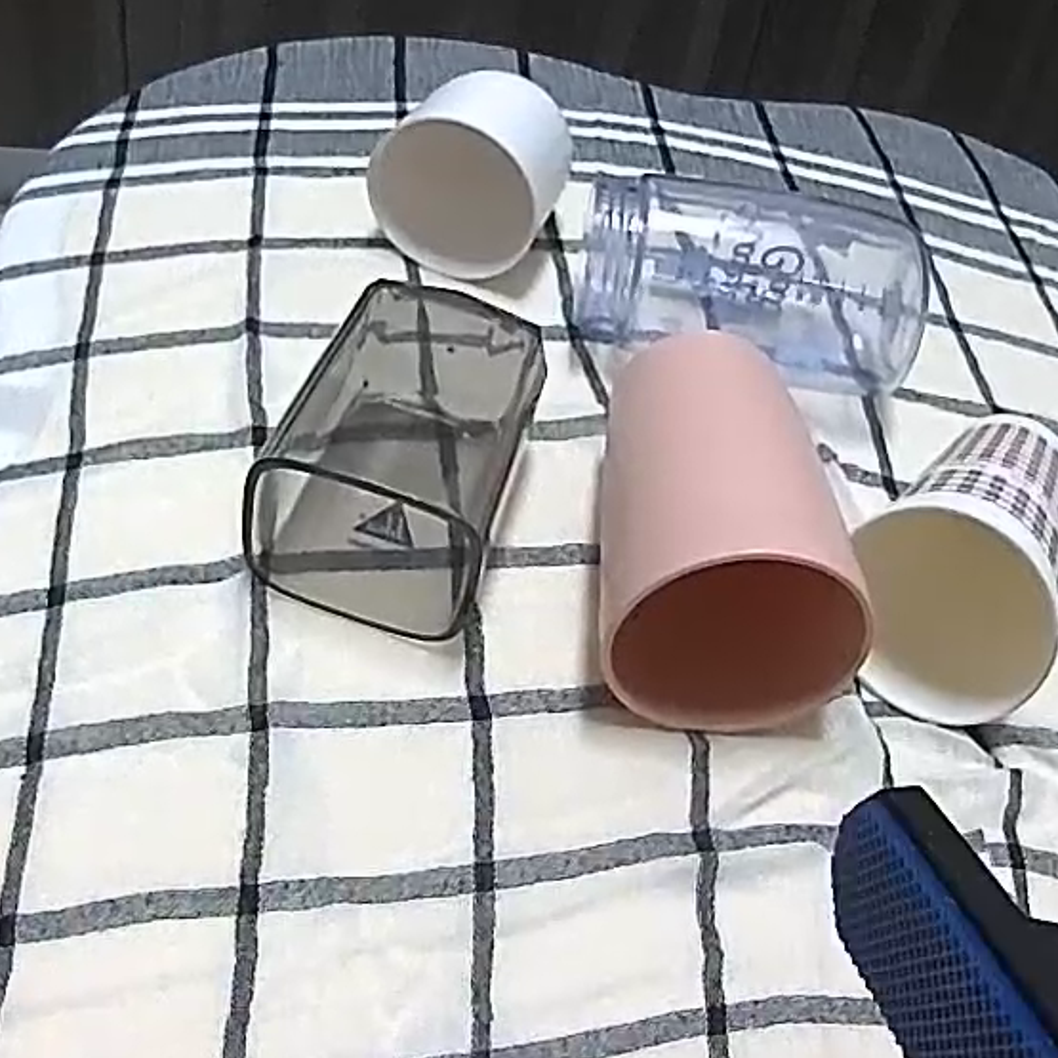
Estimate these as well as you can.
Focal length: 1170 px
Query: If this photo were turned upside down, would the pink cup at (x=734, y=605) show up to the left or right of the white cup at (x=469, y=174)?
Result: left
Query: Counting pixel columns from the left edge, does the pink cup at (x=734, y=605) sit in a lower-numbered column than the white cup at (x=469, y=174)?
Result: no
